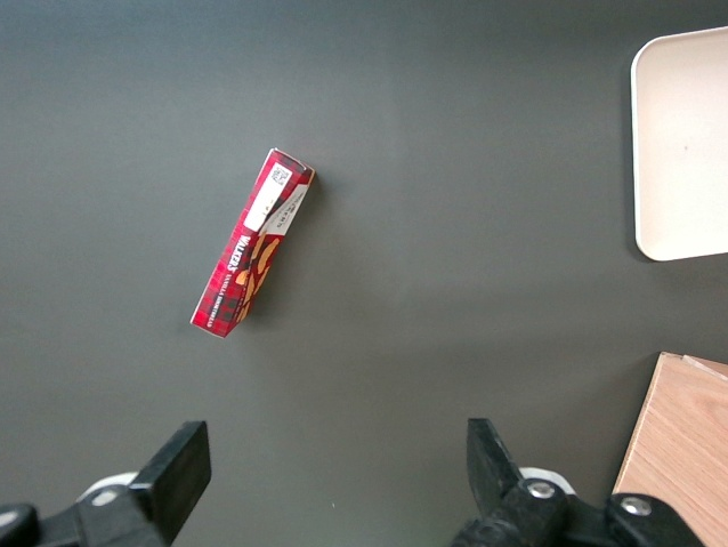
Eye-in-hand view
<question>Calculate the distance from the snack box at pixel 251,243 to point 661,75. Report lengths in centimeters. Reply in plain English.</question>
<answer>Taking depth into account, the snack box at pixel 251,243 and point 661,75 are 52.6 centimeters apart.</answer>
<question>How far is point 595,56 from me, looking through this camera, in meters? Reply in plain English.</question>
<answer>Point 595,56 appears at a camera distance of 0.532 meters.</answer>
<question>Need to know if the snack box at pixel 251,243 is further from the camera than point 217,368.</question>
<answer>No.</answer>
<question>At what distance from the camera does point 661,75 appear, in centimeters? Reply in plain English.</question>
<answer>The distance between the lens and point 661,75 is 53.5 centimeters.</answer>
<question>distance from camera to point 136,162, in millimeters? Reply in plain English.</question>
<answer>From where the picture was taken, point 136,162 is about 555 millimeters away.</answer>
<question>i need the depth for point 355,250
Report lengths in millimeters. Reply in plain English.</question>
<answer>Point 355,250 appears at a camera distance of 572 millimeters.</answer>
